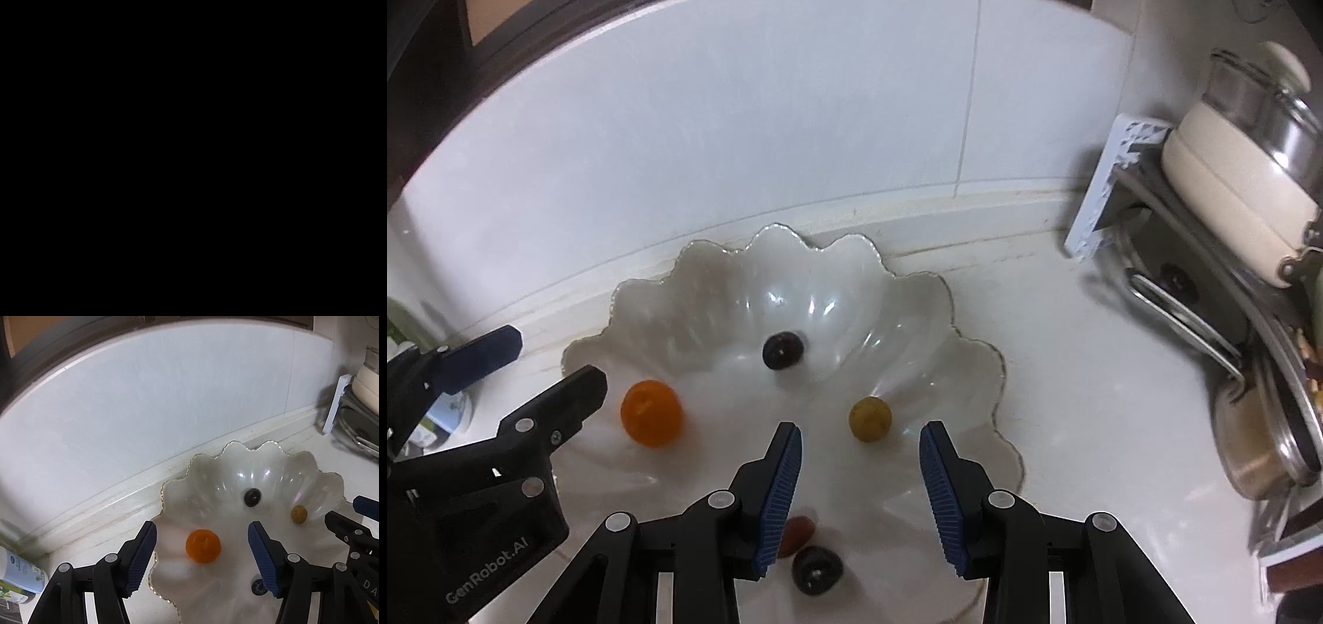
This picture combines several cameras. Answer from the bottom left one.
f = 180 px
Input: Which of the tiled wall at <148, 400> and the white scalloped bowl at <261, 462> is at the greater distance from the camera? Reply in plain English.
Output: The white scalloped bowl is deeper.
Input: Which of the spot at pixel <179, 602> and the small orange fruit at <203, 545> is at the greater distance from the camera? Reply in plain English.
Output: The small orange fruit at <203, 545> is deeper.
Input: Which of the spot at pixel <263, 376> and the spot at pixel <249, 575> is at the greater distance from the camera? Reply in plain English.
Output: The spot at pixel <263, 376> is deeper.
